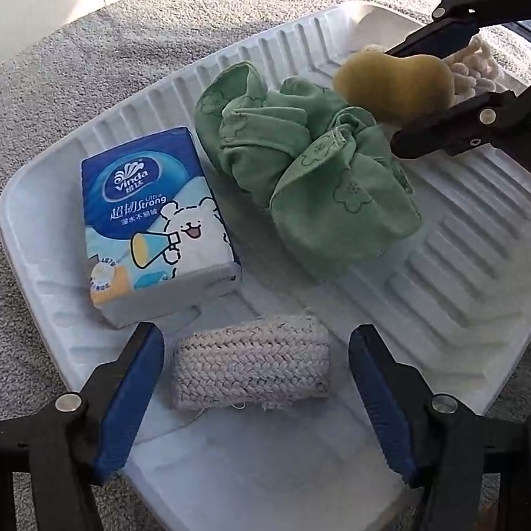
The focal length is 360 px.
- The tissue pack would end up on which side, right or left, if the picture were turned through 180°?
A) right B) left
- A
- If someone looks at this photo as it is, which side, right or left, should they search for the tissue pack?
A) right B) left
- B
